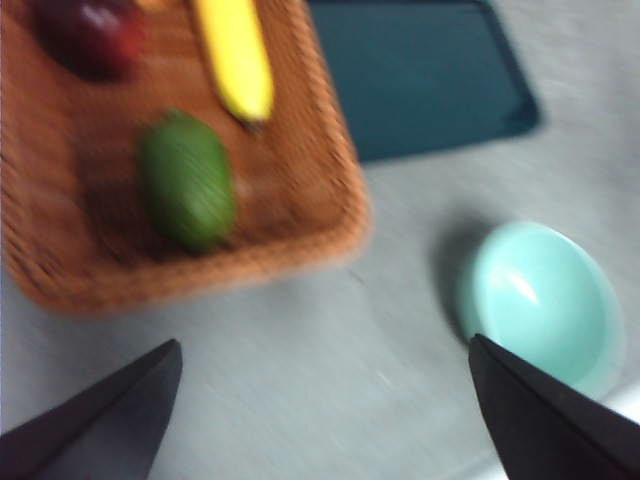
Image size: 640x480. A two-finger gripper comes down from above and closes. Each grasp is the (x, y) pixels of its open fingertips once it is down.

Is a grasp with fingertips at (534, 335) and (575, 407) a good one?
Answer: Yes

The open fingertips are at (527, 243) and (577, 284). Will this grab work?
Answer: No

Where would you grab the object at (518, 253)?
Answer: [[499, 220], [514, 266]]

